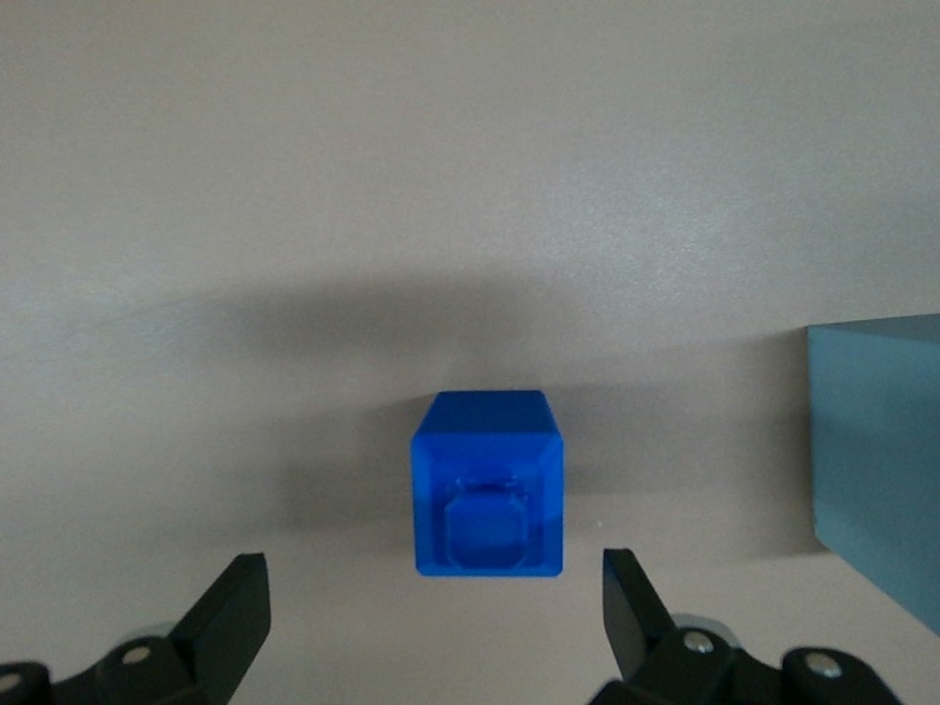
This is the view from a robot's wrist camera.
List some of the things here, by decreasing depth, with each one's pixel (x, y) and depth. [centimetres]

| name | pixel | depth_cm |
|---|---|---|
| blue plastic block | [876, 384] | 18.4 |
| blue plastic block | [486, 466] | 16.8 |

